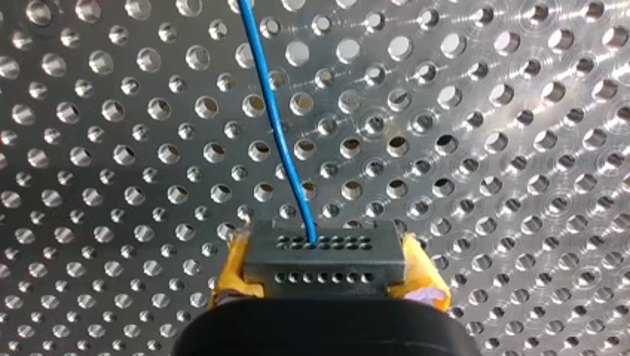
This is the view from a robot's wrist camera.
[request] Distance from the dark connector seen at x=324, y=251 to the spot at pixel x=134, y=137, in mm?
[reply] 119 millimetres
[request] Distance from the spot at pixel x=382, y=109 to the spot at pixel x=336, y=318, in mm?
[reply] 121 millimetres
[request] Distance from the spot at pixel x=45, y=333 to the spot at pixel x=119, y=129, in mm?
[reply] 133 millimetres
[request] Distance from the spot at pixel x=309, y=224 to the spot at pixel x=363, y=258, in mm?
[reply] 18 millimetres
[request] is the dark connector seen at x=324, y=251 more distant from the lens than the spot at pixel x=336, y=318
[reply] yes
